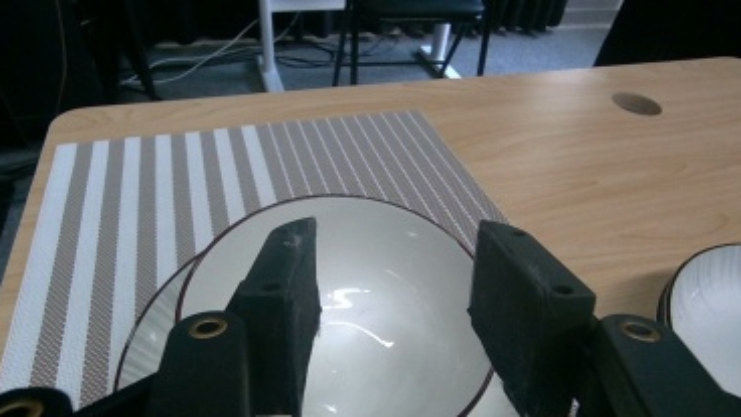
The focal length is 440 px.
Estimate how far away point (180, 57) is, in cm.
180.5
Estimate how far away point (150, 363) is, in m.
0.190
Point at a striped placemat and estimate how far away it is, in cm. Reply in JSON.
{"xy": [147, 194], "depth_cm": 30.0}
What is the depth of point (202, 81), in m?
1.705
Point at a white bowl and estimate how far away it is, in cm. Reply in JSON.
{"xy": [721, 299], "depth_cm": 24.4}
